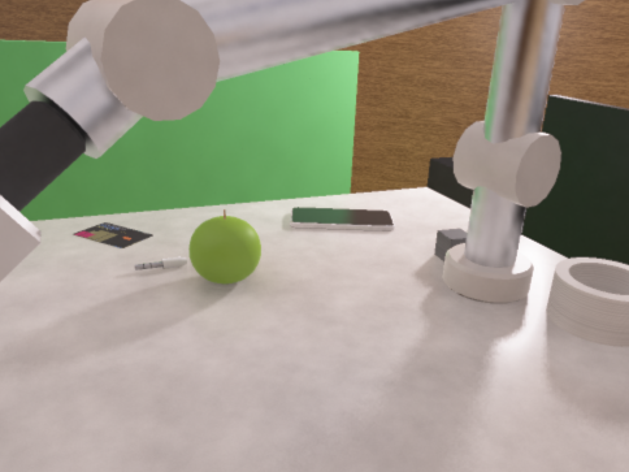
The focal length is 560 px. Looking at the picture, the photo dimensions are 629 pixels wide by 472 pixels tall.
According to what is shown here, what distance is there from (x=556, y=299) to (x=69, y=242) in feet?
1.864

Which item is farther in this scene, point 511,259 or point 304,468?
point 511,259

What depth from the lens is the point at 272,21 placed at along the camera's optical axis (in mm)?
385

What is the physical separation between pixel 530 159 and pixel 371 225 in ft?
0.932

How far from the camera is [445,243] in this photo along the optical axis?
0.681 metres

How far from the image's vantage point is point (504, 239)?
0.579 m

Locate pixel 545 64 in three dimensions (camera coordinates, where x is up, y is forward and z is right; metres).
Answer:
(0.161, 0.517, 0.216)

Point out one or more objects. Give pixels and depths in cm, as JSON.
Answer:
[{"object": "card", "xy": [113, 234], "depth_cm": 73.0}, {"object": "phone", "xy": [342, 219], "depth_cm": 79.8}]

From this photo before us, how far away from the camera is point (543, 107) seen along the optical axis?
539 mm

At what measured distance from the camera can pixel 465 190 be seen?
2.024 m

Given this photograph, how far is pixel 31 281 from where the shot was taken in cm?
60.2

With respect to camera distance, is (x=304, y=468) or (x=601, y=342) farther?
(x=601, y=342)

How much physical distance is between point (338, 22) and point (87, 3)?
169mm

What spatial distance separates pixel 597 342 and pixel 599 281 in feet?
0.304

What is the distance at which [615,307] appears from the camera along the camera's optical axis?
50.2 cm

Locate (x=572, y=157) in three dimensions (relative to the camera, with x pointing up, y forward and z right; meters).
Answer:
(0.144, 1.010, 0.475)

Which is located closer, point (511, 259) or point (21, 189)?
point (21, 189)

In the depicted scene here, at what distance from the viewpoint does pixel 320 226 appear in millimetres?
778
